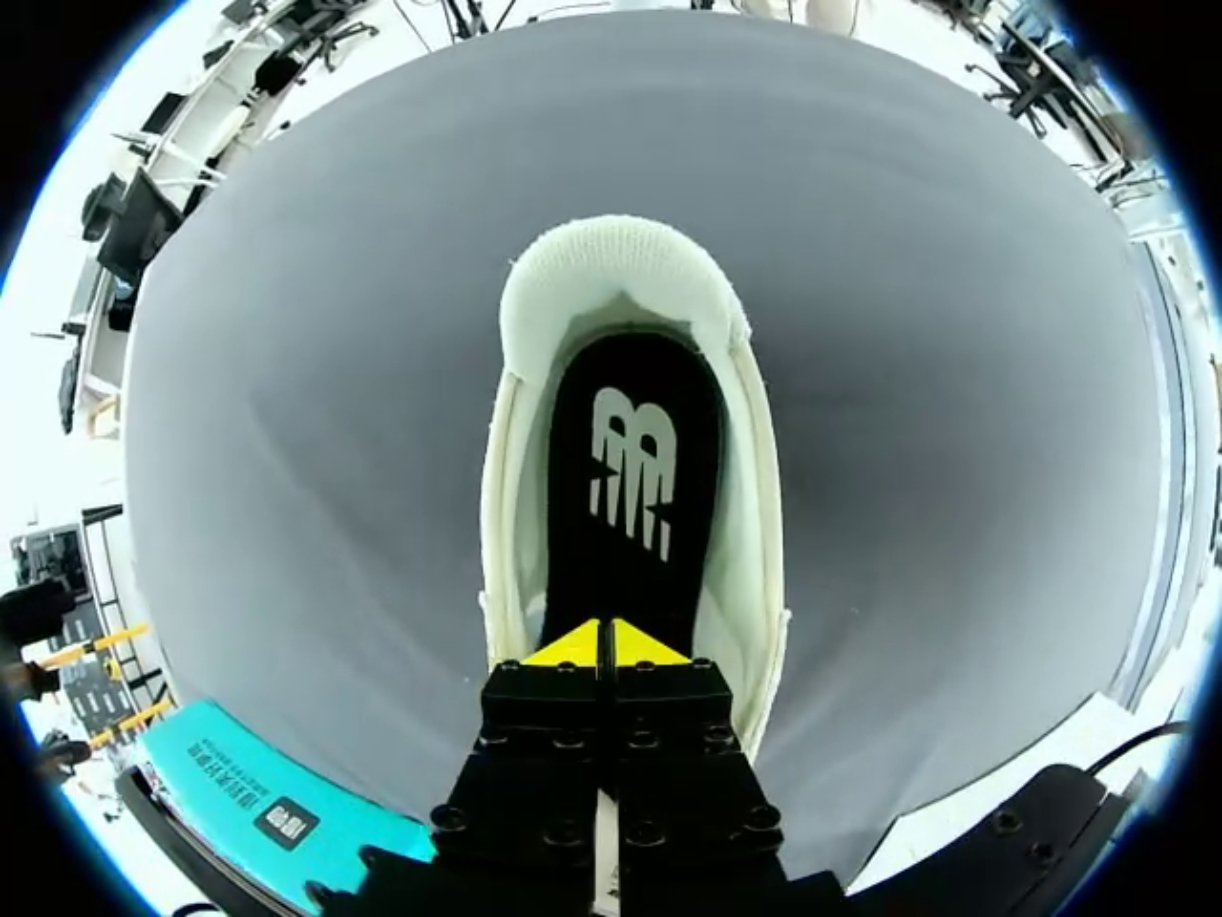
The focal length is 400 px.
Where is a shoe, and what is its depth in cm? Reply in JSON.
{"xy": [631, 501], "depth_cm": 13.2}
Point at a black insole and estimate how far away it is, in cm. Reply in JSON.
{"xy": [634, 444], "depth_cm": 12.9}
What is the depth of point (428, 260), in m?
0.186
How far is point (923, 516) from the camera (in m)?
0.162
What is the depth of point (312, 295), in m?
0.198
